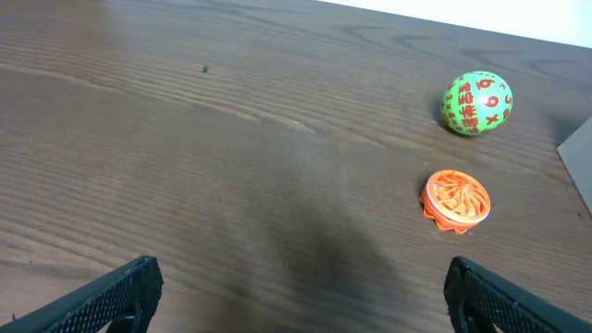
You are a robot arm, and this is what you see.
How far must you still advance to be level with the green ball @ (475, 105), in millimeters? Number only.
218
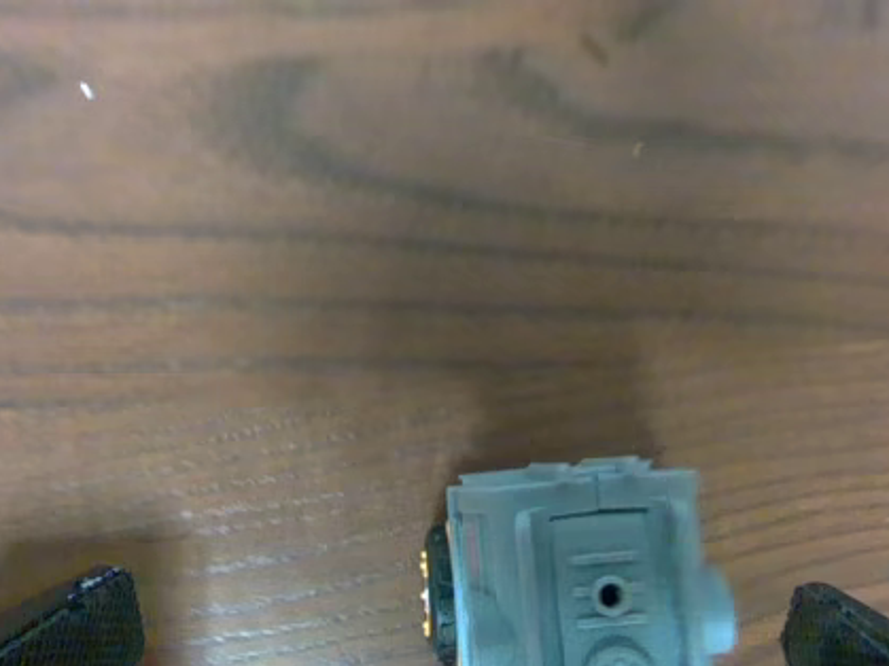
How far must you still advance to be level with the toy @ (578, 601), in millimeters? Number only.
20
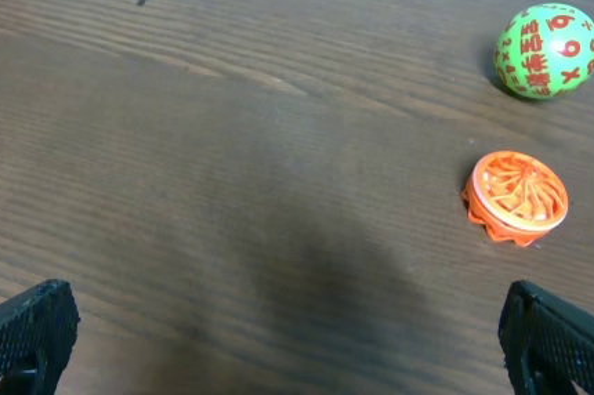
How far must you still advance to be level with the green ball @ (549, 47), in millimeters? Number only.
215
